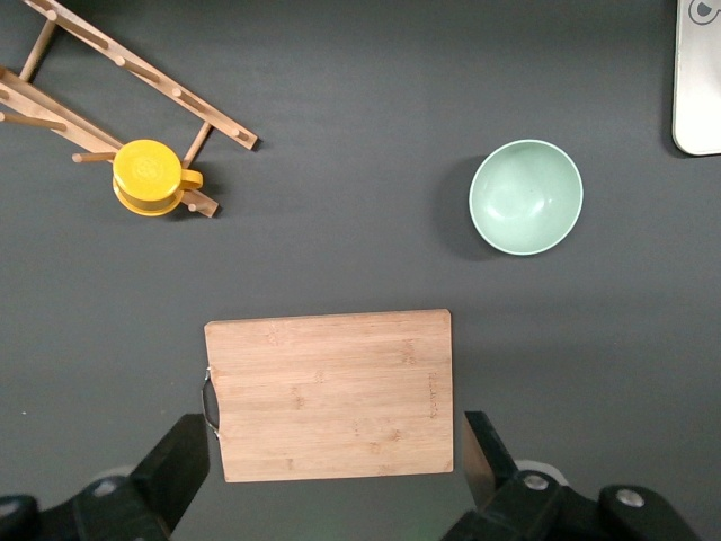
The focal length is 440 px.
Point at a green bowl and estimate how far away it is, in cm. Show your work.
Location: (525, 195)
Endpoints: (526, 140), (526, 255)
Size in the image = 255 − 140 = 115 px
Actual size ≈ 13.7 cm
Depth = focal length × actual size / size in the image = 440 × 13.7 / 115 = 52.4 cm
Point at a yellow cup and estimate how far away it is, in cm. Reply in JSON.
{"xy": [148, 176], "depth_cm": 45.9}
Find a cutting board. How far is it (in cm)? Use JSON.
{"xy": [334, 395], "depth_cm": 60.3}
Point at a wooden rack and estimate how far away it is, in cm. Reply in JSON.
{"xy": [143, 72], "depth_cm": 46.0}
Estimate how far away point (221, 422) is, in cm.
61.3
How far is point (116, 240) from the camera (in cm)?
57.9
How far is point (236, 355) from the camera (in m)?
0.593
